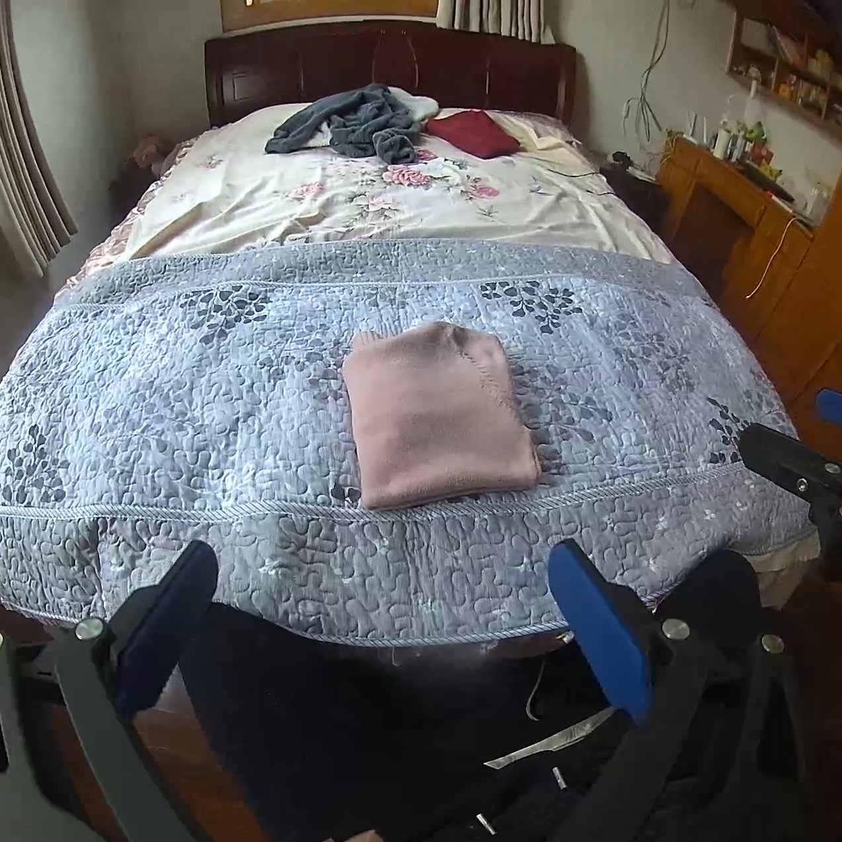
- the pink knit garment at column 437, row 427 width across: 22 centimetres
- est. distance the grey quilted bedspread at column 176, row 401 to the pink knit garment at column 437, row 427: 39 centimetres
- the grey quilted bedspread at column 176, row 401 camera distance: 56 centimetres
